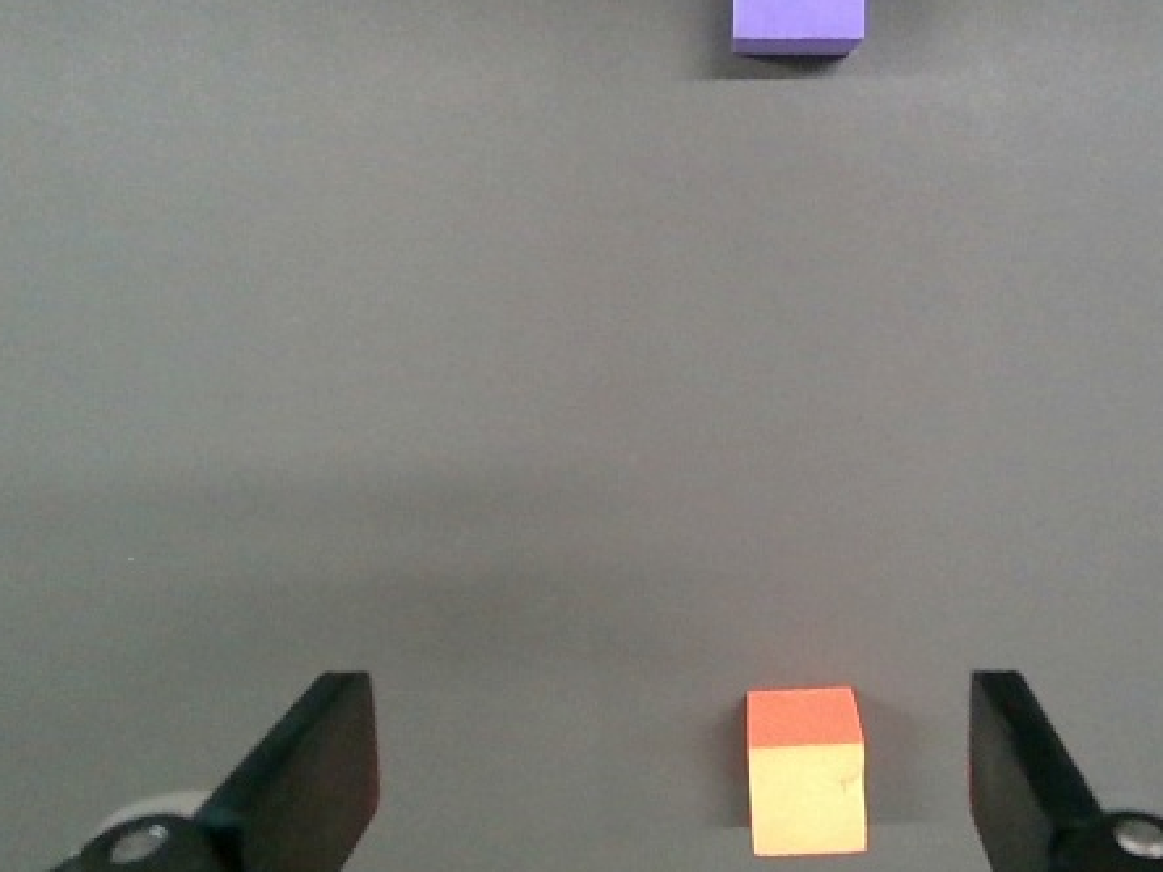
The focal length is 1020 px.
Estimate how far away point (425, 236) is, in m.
0.544
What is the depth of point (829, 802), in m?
0.531
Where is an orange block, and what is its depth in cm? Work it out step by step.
Position in the image: (802, 731)
Edges: (802, 689), (810, 851)
Apparent size = sqrt((810 - 802)^2 + (851 - 689)^2) = 162 px
Physical size ≈ 8.3 cm
Depth = focal length * physical size / apparent size = 1020 * 8.3 / 162 = 52.3 cm
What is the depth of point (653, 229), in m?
0.542
